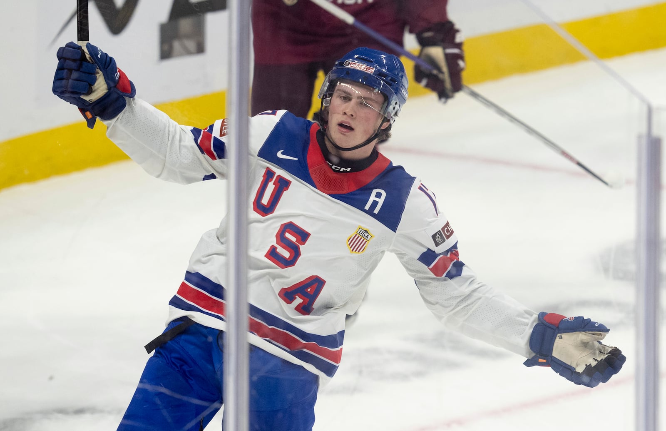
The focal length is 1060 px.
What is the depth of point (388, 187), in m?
3.102
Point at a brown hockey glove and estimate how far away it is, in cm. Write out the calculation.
Pixel: (441, 59)
Edges: (439, 23), (443, 102)
Apparent span = √((443 - 439)² + (102 - 23)²) = 79 px
Physical span ≈ 29.4 cm
Distance = focal length · physical span / apparent span = 1060 · 29.4 / 79 = 394.5 cm
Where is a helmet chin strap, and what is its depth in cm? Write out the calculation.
Pixel: (354, 146)
Edges: (329, 140), (378, 136)
Apparent span = √((378 - 329)² + (140 - 136)²) = 49 px
Physical span ≈ 14.6 cm
Distance = focal length · physical span / apparent span = 1060 · 14.6 / 49 = 315.8 cm
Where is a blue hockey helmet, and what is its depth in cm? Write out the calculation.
Pixel: (370, 76)
Edges: (331, 68), (406, 86)
Apparent span = √((406 - 331)² + (86 - 68)²) = 77 px
Physical span ≈ 22.6 cm
Distance = focal length · physical span / apparent span = 1060 · 22.6 / 77 = 311.1 cm
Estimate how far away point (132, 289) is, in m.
3.001
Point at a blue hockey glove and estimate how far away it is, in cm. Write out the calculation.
Pixel: (574, 350)
Edges: (533, 331), (619, 368)
Apparent span = √((619 - 533)² + (368 - 331)²) = 94 px
Physical span ≈ 27.0 cm
Distance = focal length · physical span / apparent span = 1060 · 27.0 / 94 = 304.5 cm
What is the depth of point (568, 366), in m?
3.041
